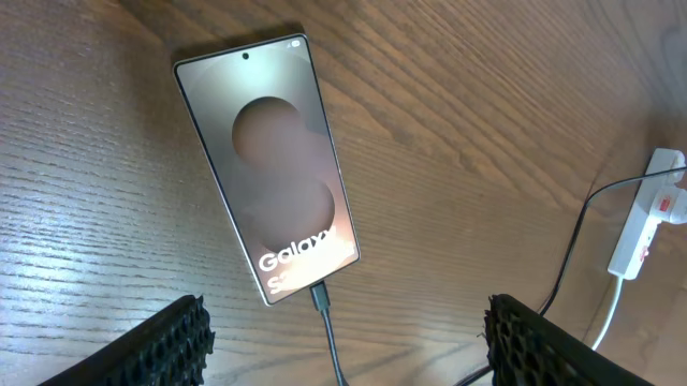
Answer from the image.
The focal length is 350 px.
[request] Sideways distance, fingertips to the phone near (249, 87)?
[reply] Left 53 mm
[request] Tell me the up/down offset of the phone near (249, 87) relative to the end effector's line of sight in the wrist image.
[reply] Up 40 mm
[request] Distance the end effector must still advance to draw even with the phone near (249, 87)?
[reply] 130 mm
